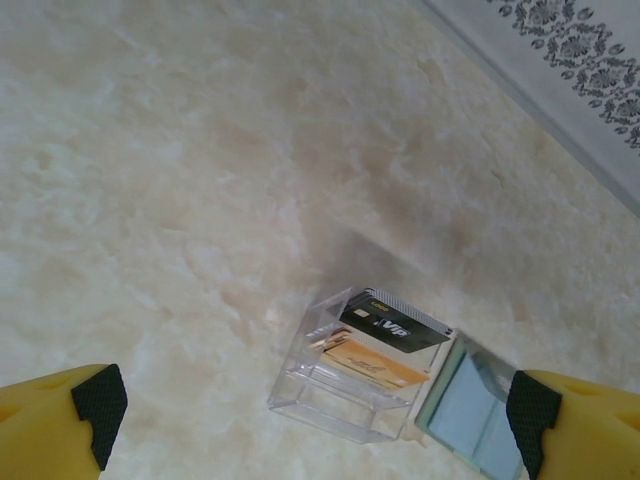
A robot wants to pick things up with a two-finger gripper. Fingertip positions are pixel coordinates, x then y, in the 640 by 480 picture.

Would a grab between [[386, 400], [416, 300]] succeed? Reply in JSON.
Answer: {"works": true}

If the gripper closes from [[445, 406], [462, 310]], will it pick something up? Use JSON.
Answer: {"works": false, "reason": "misses"}

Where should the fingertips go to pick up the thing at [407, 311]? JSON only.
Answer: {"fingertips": [[366, 389], [389, 285]]}

